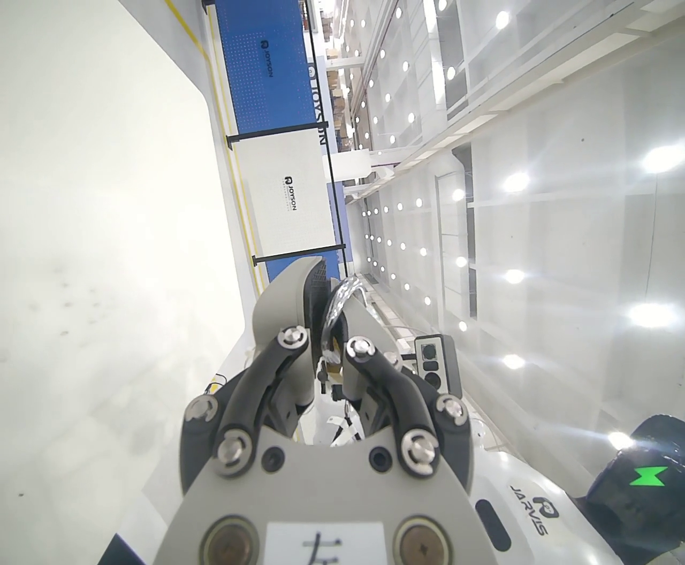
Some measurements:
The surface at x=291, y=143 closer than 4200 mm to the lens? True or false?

True.

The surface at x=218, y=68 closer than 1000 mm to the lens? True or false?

False.

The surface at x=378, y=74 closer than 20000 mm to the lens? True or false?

True.

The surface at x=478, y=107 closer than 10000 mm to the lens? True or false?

True.

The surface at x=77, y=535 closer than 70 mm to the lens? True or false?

False.

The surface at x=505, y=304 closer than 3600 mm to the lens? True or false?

False.

